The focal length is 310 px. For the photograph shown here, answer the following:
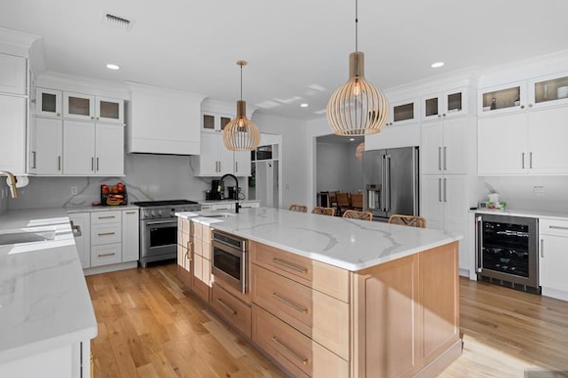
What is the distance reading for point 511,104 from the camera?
3.82 metres

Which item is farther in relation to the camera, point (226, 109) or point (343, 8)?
point (226, 109)

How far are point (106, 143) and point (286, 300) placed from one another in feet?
12.0

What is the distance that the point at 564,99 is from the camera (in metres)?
3.43

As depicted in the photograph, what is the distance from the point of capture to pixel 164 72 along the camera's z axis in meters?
3.83

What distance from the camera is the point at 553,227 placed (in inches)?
132

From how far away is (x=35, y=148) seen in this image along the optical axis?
3685mm

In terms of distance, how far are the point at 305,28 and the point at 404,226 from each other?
190cm

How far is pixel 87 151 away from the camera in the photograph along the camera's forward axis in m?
4.07

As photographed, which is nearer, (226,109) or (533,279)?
(533,279)

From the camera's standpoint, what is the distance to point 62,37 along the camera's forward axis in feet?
9.33

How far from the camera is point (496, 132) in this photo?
3902 mm

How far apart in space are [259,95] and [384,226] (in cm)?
322

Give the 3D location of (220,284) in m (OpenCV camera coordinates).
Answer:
(-0.54, 0.81, 2.60)

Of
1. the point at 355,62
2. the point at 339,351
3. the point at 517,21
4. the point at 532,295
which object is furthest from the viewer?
the point at 532,295

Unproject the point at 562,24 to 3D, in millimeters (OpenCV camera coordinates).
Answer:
(2435, -1435, 2802)

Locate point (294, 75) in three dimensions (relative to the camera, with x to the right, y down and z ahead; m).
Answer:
(0.13, -1.46, 4.00)

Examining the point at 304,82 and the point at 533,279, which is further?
the point at 304,82

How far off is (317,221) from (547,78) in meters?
3.13

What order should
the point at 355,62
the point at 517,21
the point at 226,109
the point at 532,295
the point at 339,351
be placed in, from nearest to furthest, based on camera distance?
1. the point at 339,351
2. the point at 355,62
3. the point at 517,21
4. the point at 532,295
5. the point at 226,109

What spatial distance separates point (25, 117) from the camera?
2710 mm

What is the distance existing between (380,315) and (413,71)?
3.29 m

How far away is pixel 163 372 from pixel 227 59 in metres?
3.00
